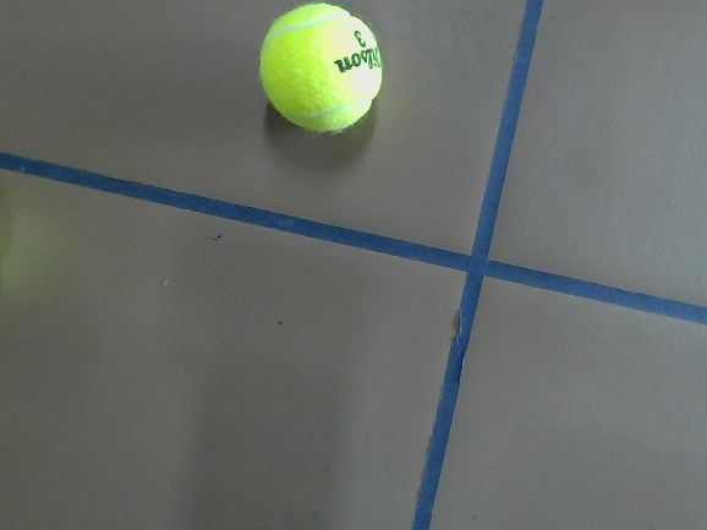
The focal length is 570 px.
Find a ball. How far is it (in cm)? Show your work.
Position in the image: (322, 65)
Edge pixels: (266, 37), (375, 96)
Size in pixels = sqrt((375 - 266)**2 + (96 - 37)**2) = 124 px
Physical size ~ 6.5 cm
Distance from the camera = focal length * physical size / size in pixels = 570 * 6.5 / 124 = 29.9 cm
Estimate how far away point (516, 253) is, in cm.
34.6
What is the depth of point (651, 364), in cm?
34.2
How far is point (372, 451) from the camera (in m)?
0.341
